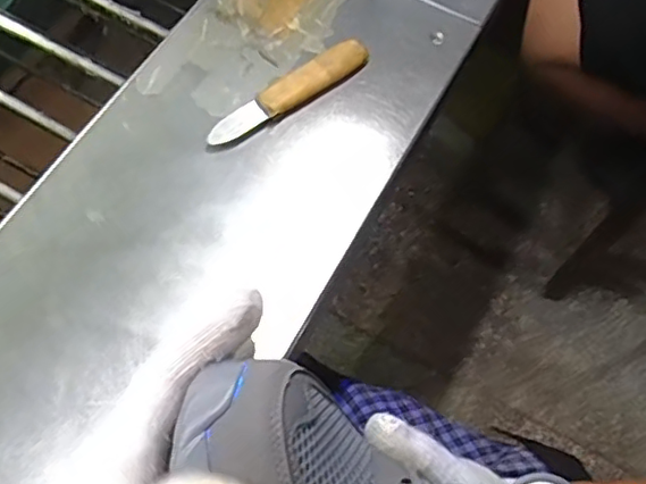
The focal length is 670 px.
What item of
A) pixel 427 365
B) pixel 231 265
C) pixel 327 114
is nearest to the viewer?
pixel 231 265

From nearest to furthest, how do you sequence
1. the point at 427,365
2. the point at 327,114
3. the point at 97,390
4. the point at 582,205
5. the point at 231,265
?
1. the point at 97,390
2. the point at 231,265
3. the point at 327,114
4. the point at 427,365
5. the point at 582,205

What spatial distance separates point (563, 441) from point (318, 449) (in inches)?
41.39

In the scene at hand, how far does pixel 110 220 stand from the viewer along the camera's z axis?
508mm

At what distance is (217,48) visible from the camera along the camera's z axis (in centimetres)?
59.3

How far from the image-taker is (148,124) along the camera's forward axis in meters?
0.550

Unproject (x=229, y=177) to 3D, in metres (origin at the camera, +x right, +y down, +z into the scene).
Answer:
(-0.074, -0.051, 0.531)

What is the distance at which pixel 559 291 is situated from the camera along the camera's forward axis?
131.4 cm

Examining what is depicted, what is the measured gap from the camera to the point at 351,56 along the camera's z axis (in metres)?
0.583

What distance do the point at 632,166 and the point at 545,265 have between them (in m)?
0.410

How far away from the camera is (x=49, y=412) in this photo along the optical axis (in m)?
0.444

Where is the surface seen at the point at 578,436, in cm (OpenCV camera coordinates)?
(46.0, 35.0, 119.7)

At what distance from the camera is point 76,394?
1.477 feet

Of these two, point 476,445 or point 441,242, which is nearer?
point 476,445

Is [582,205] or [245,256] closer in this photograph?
[245,256]

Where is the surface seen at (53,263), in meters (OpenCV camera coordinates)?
(-0.198, 0.015, 0.494)

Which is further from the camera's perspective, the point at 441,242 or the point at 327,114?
the point at 441,242

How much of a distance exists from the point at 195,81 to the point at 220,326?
34.6 centimetres

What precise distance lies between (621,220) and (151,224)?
2.957 ft

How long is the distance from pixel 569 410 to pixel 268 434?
109.8 centimetres

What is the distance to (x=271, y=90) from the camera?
559 mm

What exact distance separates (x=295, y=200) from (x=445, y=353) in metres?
0.808

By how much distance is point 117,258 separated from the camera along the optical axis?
0.497 metres
